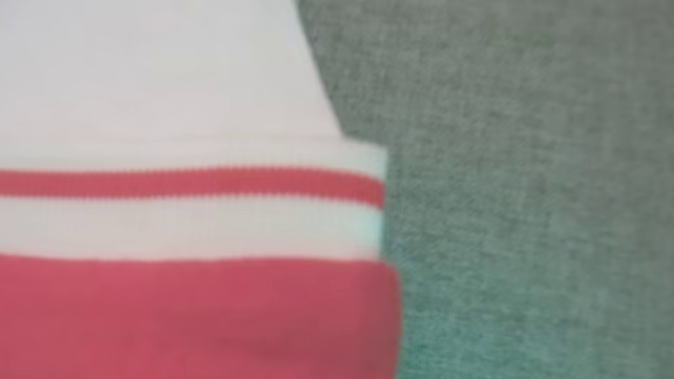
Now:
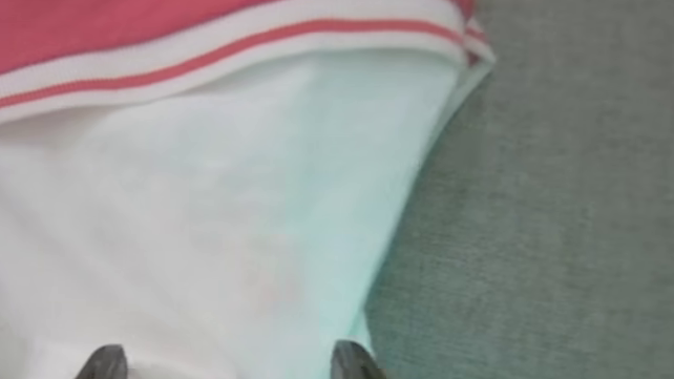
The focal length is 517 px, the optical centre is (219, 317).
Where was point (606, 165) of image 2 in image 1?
out of view
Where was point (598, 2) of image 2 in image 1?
out of view
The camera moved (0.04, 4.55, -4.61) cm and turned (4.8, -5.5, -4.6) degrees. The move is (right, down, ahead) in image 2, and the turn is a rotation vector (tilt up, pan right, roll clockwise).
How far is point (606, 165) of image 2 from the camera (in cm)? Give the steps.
Same point in image 1: out of view, so can't triangulate
Estimated depth ≈ 13.1 cm
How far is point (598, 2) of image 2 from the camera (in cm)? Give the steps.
Same point in image 1: out of view, so can't triangulate
Estimated depth ≈ 13.7 cm
